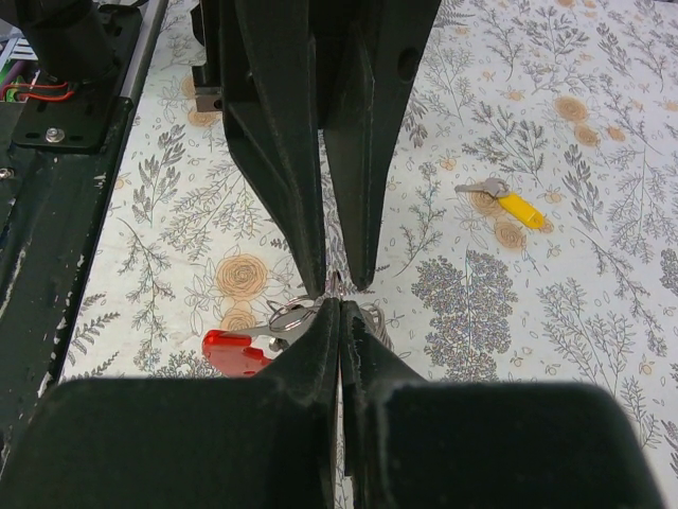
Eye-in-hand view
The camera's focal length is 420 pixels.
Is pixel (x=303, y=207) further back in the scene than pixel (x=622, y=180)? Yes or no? No.
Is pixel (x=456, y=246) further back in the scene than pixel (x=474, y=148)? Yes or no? No.
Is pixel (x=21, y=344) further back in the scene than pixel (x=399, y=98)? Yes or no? Yes.
